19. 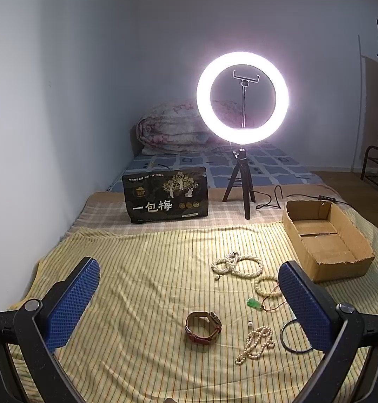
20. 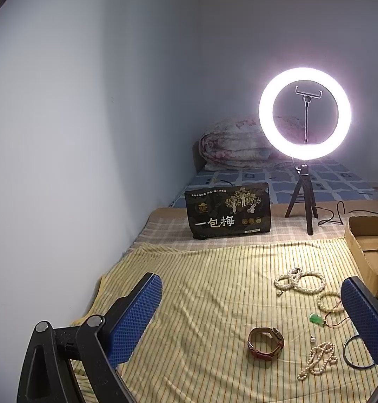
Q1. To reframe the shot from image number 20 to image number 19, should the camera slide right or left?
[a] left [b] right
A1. b

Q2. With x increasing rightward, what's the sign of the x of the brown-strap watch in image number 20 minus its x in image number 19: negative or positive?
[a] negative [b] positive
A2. b

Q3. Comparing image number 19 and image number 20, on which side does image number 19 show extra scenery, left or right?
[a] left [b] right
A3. b

